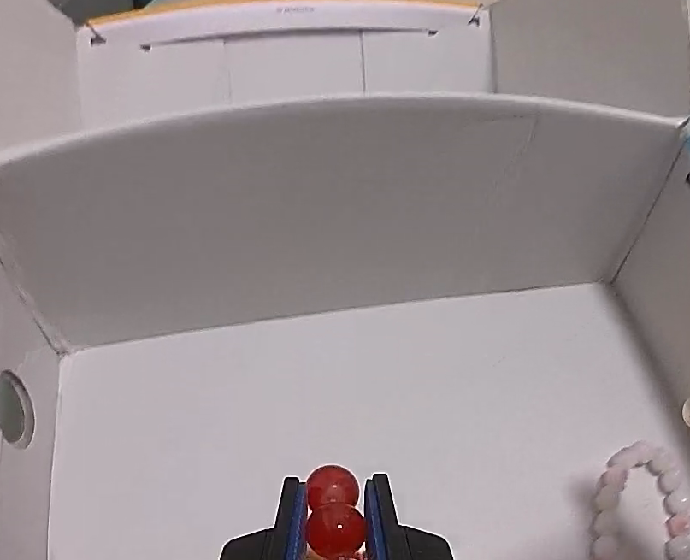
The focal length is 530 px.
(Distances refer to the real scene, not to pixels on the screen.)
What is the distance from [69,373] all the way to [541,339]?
0.820ft

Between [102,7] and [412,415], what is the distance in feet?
2.57

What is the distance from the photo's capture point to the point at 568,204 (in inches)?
9.80

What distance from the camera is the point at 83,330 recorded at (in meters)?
0.24

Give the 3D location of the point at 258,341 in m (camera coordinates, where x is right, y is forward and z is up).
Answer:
(-0.043, 0.260, -0.030)

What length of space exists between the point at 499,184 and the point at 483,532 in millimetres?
154

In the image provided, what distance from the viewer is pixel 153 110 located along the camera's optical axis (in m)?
0.38

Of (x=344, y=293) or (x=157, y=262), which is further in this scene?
(x=344, y=293)

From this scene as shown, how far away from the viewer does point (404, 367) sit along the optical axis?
0.26m

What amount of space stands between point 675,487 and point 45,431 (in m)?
0.31

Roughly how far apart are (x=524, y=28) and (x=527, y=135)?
0.708ft

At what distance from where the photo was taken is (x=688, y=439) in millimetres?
231

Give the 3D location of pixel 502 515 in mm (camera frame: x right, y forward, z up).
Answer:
(70, 205, -100)

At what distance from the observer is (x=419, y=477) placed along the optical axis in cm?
21.6

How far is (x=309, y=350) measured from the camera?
25.8 cm

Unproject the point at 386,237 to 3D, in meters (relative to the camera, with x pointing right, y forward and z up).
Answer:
(0.019, 0.245, 0.020)

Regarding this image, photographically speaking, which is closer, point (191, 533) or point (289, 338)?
point (191, 533)

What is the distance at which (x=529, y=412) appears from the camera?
9.45 inches

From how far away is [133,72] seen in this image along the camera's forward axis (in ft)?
1.22

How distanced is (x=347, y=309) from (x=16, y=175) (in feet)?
0.57

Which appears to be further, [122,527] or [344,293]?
[344,293]
